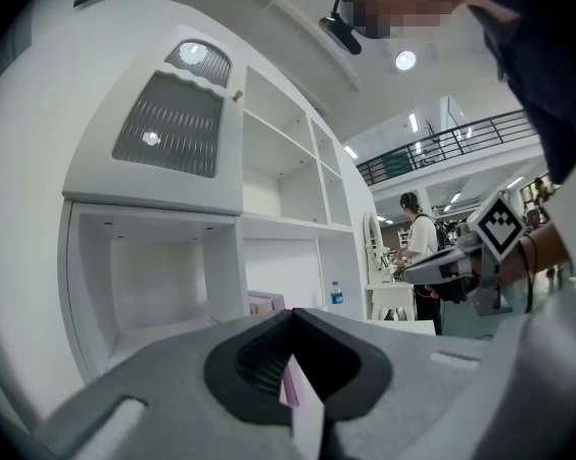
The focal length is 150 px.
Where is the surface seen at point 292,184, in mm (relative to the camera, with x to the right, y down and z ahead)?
(22, -224, 734)

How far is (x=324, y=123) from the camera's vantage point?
167.4 cm

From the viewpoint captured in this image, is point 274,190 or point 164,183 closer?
point 164,183

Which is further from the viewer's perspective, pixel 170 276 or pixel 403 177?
pixel 403 177

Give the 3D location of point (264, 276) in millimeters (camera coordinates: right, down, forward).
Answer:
(-105, 204, 648)

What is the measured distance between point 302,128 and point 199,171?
0.669 meters

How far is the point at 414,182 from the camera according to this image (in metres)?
3.272

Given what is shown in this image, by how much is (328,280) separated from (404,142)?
507.7 centimetres

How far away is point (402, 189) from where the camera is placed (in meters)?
3.487

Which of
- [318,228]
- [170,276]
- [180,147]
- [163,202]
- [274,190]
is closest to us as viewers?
[163,202]

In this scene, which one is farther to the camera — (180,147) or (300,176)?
(300,176)

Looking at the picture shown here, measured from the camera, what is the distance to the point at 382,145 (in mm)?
3994

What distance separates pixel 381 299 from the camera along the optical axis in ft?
4.275

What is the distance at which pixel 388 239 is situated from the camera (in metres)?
5.360

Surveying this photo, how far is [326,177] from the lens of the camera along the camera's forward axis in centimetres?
82.9

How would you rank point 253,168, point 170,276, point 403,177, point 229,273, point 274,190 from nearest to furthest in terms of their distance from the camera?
point 229,273 < point 170,276 < point 253,168 < point 274,190 < point 403,177

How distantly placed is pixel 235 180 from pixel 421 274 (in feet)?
1.188

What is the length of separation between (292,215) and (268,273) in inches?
11.46

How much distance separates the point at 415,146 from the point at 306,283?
5.118m

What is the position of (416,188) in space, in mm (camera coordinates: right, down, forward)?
(3311, -1116, 3244)

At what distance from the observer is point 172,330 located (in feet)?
0.918

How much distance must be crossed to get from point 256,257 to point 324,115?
5.141 meters

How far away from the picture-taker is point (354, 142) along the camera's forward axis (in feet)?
14.877
